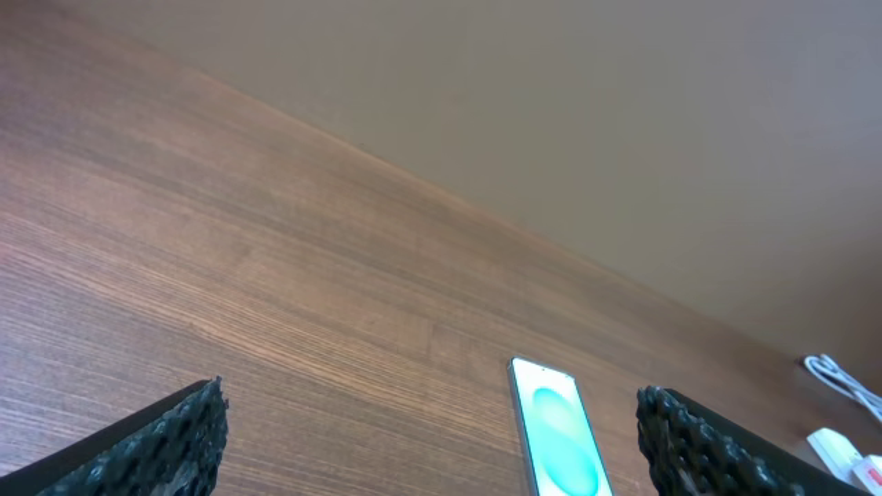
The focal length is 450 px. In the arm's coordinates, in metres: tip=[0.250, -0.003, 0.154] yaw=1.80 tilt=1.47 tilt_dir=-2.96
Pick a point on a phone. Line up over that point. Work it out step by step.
Phone: at (561, 453)
Where the gripper would land: below the picture
Error right in the picture: about 0.184 m
Error up in the picture: about 0.136 m
Picture right, in the arm's axes = (cos(yaw), sin(yaw)) = (cos(1.80), sin(1.80)) = (-0.227, 0.974)
Picture up, in the arm's axes = (-sin(yaw), cos(yaw)) = (-0.974, -0.227)
Move = error right * picture right + error up * picture up = 0.184 * (-0.227, 0.974) + 0.136 * (-0.974, -0.227) = (-0.174, 0.148) m
New position = tip + move = (0.250, -0.003) + (-0.174, 0.148) = (0.076, 0.145) m
Length of the move = sqrt((-0.174)^2 + 0.148^2) = 0.228 m
Lined up before moving (within 0.02 m)? 0.228 >= 0.02, so no
